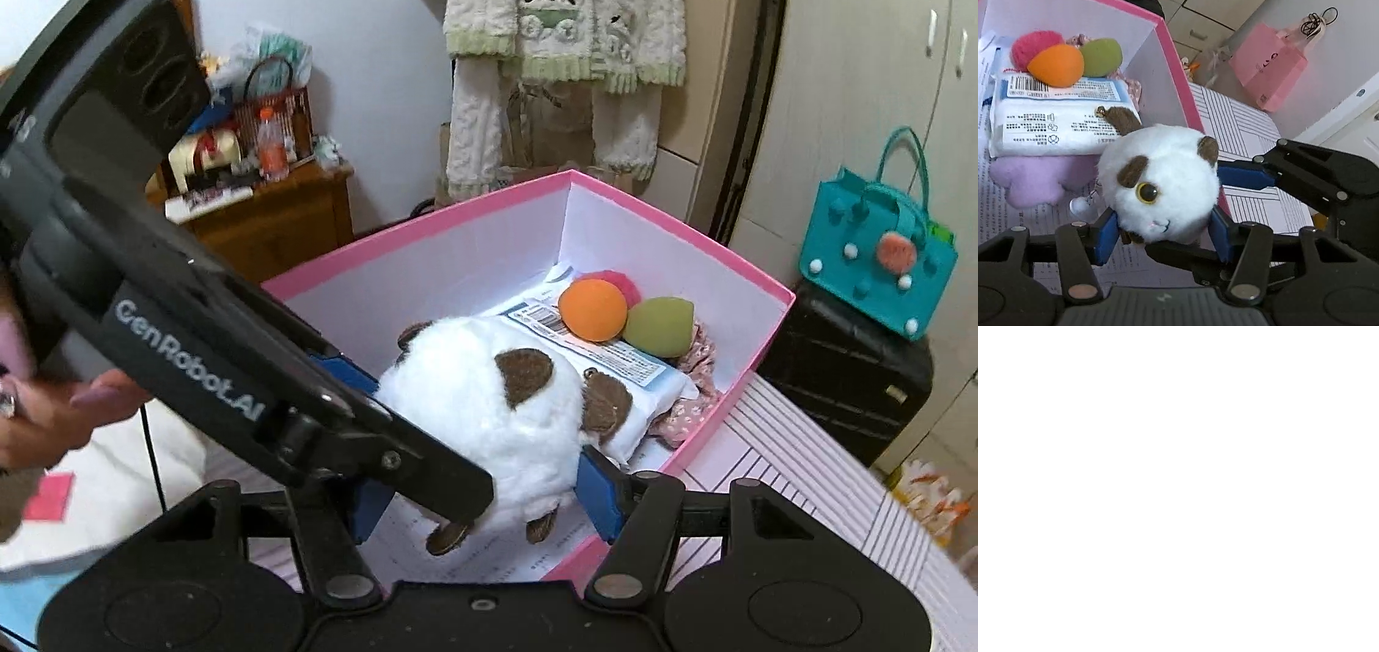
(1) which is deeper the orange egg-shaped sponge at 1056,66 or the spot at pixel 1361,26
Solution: the spot at pixel 1361,26
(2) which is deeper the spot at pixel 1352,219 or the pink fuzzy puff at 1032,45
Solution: the pink fuzzy puff at 1032,45
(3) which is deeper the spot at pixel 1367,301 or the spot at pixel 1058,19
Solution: the spot at pixel 1058,19
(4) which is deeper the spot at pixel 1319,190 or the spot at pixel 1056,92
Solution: the spot at pixel 1056,92
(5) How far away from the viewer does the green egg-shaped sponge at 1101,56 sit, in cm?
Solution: 26.3 centimetres
